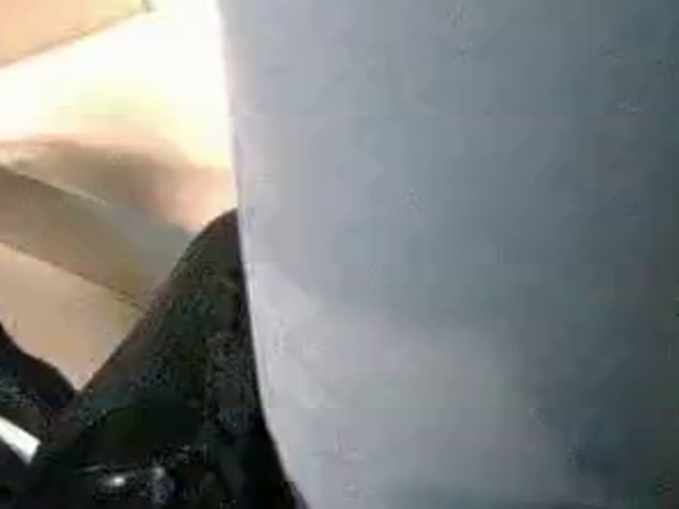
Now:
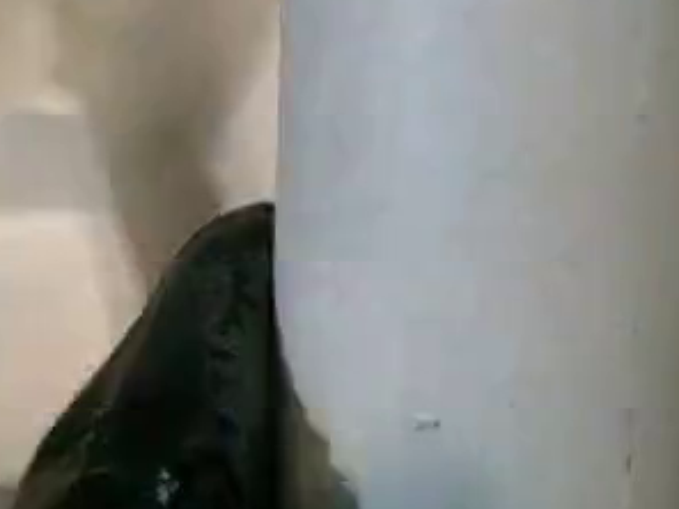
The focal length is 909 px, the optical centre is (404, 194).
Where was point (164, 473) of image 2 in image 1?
on the gripper
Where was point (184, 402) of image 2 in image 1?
on the gripper
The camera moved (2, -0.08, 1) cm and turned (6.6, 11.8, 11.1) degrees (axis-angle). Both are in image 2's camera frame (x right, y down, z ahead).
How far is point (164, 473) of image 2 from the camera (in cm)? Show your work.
Same point in image 1: it moves with the camera, so can't triangulate
Depth by eye ≈ 6.6 cm
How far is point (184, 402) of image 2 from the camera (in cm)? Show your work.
Same point in image 1: it moves with the camera, so can't triangulate
Depth by eye ≈ 7.2 cm
